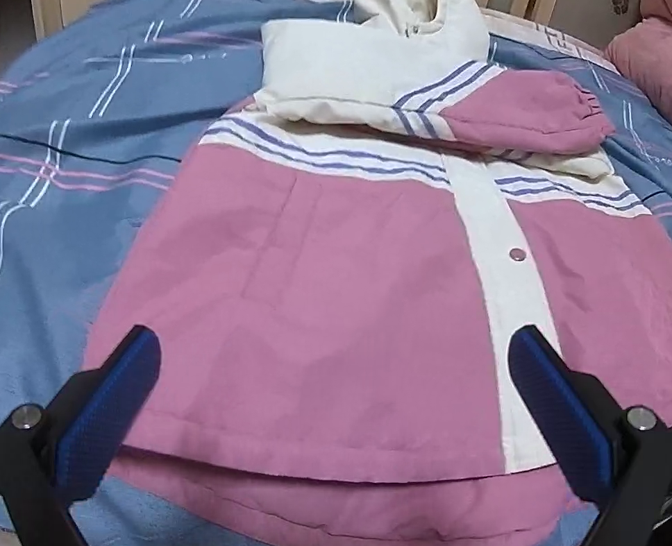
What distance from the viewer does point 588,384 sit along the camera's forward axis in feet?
0.275

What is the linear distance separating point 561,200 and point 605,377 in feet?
0.718

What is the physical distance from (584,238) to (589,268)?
4.5 cm

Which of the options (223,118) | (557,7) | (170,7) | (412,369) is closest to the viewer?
(412,369)

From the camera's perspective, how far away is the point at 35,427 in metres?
0.065

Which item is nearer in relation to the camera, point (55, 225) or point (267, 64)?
point (55, 225)

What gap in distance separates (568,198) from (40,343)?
0.501 m

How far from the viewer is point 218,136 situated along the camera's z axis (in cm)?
36.1

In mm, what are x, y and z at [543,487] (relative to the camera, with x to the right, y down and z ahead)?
(133, 146, 231)

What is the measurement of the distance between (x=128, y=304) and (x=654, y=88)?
1163 mm

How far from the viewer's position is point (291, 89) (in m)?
0.408

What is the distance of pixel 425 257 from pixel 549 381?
23.1 centimetres

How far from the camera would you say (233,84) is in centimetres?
46.3

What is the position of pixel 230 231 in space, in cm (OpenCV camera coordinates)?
(-7.5, -2.9, 29.5)

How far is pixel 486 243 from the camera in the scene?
35.3 centimetres

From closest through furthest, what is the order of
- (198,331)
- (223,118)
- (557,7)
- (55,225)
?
(198,331), (55,225), (223,118), (557,7)

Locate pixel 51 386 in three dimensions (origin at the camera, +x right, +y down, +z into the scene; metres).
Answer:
(-0.178, 0.080, 0.221)

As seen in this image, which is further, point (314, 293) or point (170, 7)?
point (170, 7)

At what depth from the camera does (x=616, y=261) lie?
1.150 feet

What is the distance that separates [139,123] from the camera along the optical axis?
0.372 m

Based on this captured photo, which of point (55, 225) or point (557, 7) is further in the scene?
point (557, 7)

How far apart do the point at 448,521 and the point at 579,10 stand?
1.423 m

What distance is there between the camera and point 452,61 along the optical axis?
1.644ft
